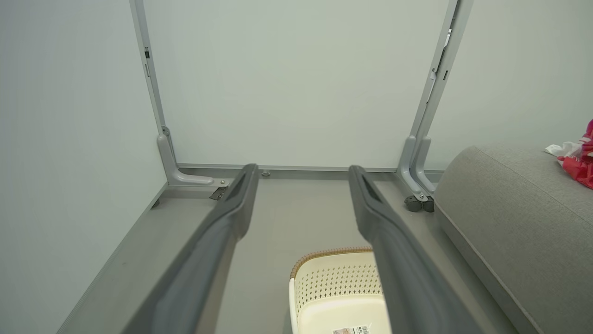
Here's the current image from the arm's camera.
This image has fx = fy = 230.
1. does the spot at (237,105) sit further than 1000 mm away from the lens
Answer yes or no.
No
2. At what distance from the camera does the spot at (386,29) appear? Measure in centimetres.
72.5 cm
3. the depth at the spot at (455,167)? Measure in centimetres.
66.9 cm
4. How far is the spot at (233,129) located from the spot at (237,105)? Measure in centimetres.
9.3 cm
